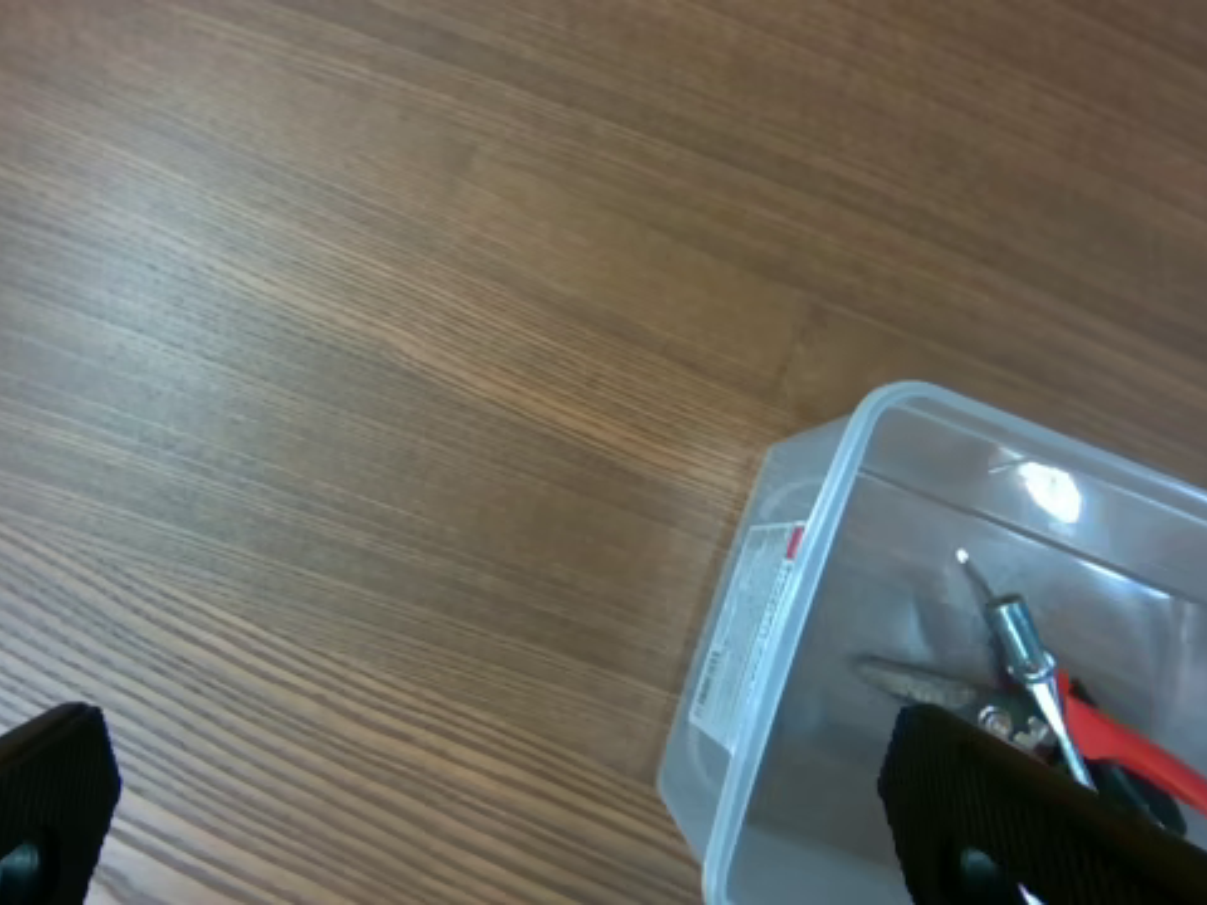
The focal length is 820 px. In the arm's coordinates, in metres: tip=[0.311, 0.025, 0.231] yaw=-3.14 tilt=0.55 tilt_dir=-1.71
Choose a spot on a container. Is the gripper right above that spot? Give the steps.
Container: pixel (1162, 576)
Spot straight below the gripper: (452, 589)
Gap right in the picture ≈ 0.322 m
Gap up in the picture ≈ 0.006 m
Picture right, in the arm's axes = (cos(yaw), sin(yaw)) = (cos(-3.14), sin(-3.14)) = (-1.000, -0.002)
Picture up, in the arm's axes = (-sin(yaw), cos(yaw)) = (0.002, -1.000)
Move = gap right × picture right + gap up × picture up = 0.322 × (-1.000, -0.002) + 0.006 × (0.002, -1.000) = (-0.322, -0.007) m
Goal = tip + move = (0.311, 0.025) + (-0.322, -0.007) = (-0.011, 0.018) m
Length of the move = √((-0.322)² + (-0.007)²) = 0.322 m
Lined up (within 0.02 m)? 0.322 ≥ 0.02, so no
